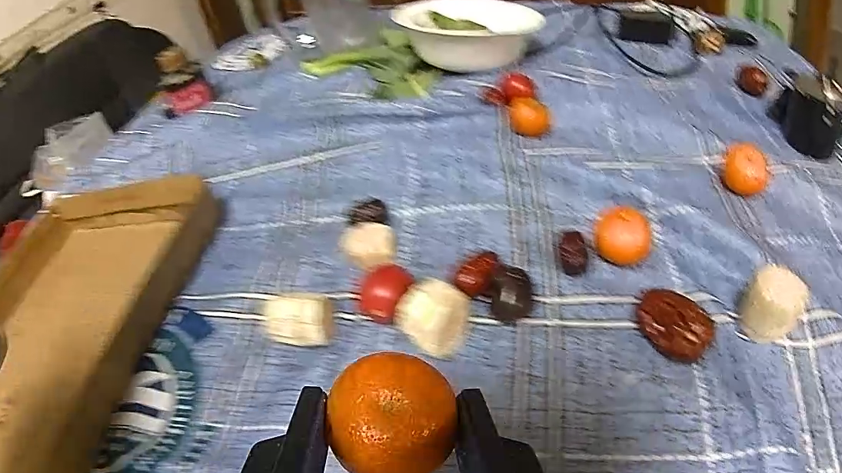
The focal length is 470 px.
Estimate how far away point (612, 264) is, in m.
0.24
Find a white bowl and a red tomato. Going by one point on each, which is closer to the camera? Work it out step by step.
White bowl: at (460, 61), depth ≈ 41.6 cm
Red tomato: at (387, 283), depth ≈ 23.6 cm
Compare the depths: 23.6 < 41.6
Closer: red tomato
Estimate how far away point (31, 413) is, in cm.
24.3
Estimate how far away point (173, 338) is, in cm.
27.1
